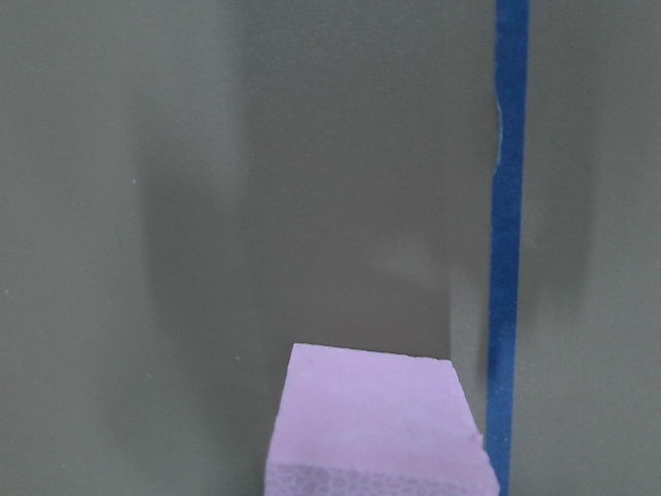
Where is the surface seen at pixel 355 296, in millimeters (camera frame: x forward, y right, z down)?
(177, 9, 19)

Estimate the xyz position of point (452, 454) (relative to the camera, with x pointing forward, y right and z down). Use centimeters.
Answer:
(13.3, 3.4, 5.8)

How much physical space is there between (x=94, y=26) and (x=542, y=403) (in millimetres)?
210

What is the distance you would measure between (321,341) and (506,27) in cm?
12.5

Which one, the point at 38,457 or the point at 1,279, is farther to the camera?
the point at 38,457

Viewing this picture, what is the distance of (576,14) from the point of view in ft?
0.483

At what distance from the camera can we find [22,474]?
20.8 cm

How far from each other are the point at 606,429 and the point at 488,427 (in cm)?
4.7

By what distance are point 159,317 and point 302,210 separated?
0.229ft

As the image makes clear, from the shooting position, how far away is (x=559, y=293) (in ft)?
0.570

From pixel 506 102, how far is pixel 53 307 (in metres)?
0.181

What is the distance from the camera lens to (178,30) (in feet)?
0.501

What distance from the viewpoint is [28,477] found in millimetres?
208

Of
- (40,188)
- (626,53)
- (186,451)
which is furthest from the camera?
(186,451)

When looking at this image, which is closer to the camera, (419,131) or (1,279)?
(419,131)

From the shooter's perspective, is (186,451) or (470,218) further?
(186,451)

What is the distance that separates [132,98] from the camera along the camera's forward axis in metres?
0.160

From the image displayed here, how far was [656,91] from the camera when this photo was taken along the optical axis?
0.153m

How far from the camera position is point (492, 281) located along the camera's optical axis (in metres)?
0.173

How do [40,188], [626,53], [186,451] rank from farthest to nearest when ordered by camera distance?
[186,451]
[40,188]
[626,53]

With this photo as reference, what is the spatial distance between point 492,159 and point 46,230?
0.530 ft

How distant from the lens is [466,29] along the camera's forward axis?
150 mm

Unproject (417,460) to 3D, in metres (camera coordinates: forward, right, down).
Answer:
(0.130, 0.024, 0.058)
